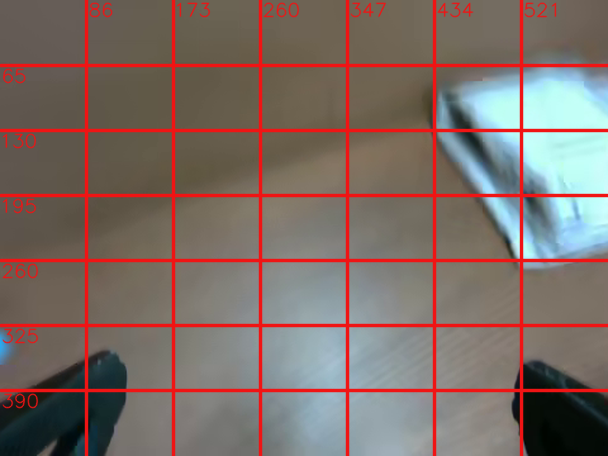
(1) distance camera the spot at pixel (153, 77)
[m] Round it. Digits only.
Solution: 0.38
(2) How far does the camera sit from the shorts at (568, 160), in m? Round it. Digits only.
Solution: 0.50
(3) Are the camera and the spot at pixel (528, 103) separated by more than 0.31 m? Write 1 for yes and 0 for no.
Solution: 1
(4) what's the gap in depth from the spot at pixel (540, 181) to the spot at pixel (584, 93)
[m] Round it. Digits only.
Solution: 0.09
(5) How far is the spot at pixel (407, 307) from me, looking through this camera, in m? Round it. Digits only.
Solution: 0.48
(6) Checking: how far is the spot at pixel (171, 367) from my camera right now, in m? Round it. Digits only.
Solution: 0.44
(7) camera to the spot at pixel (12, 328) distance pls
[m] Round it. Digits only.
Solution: 0.46
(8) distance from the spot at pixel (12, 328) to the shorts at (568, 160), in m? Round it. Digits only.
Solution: 0.68
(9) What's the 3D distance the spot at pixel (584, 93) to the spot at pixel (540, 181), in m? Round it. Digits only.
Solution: 0.20
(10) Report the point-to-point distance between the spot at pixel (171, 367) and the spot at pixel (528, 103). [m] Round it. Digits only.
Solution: 0.54
